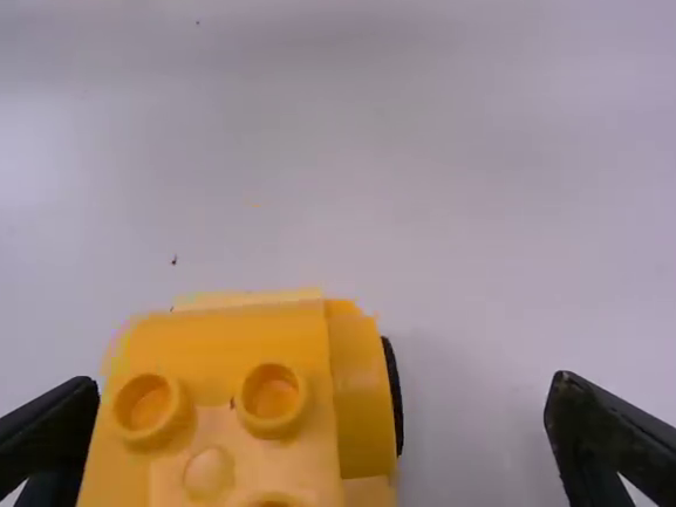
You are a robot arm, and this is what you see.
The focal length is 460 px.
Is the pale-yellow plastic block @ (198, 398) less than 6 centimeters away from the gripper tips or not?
Yes
